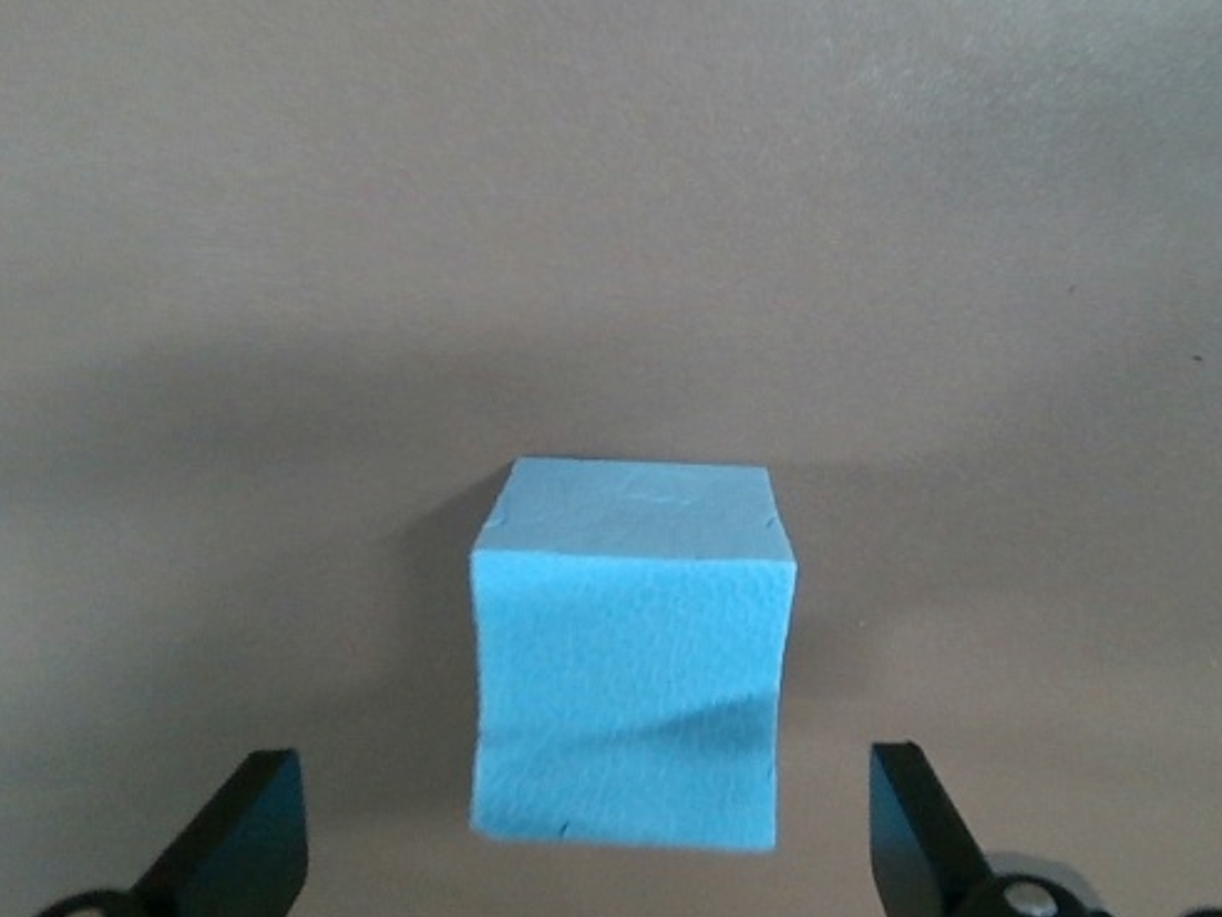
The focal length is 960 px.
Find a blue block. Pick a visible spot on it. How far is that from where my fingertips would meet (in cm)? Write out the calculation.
Where the fingertips would meet: pixel (588, 764), depth ≈ 16.4 cm
Blue block: pixel (632, 582), depth ≈ 16.2 cm
Forward = object depth - fingertip depth = 16.2 - 16.4 = -0.2 cm
Right of the fingertips ≈ 0.7 cm
Down from the fingertips ≈ -3.1 cm
Straight-line distance = √(forward² + right² + down²) = √((-0.2)² + 0.7² + (-3.1)²) = 3.2 cm
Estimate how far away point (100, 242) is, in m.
0.215
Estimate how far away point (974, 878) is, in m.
0.113
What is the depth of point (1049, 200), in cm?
21.4
